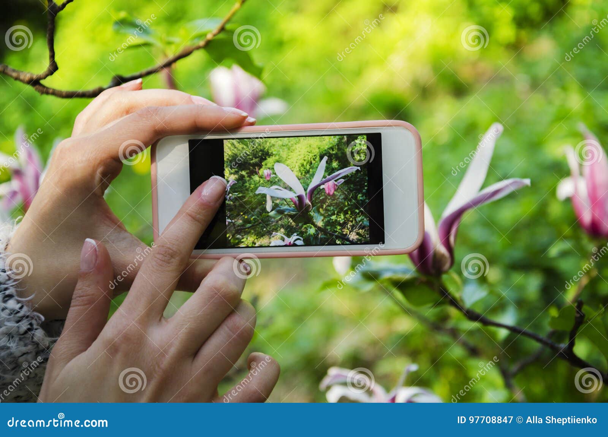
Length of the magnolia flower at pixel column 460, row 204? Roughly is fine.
94 millimeters
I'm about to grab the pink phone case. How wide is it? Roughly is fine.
72 millimeters
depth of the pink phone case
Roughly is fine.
387 millimeters
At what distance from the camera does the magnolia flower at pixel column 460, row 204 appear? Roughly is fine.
397 millimeters
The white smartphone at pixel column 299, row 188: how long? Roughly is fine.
147 millimeters
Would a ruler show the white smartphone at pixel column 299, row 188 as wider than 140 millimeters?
Nope
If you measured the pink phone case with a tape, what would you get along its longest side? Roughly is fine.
147 millimeters
